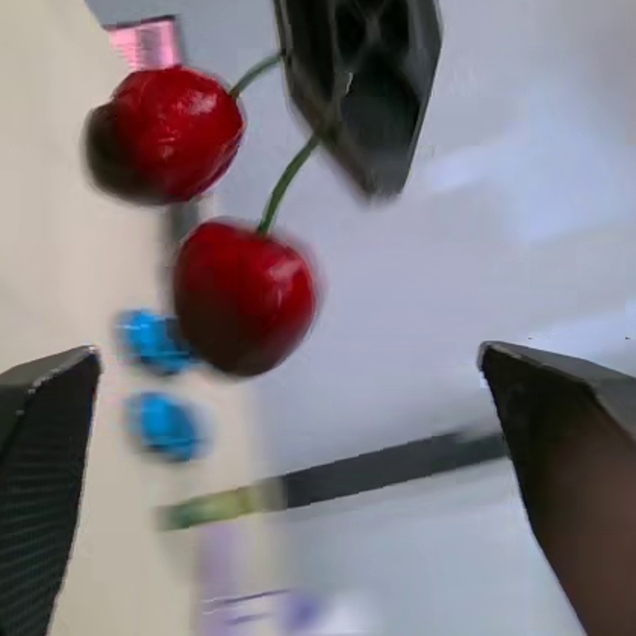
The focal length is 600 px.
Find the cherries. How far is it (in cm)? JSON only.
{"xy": [241, 296], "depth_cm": 10.2}
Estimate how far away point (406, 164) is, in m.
0.100
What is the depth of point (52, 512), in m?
0.076
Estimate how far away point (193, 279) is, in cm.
10.7
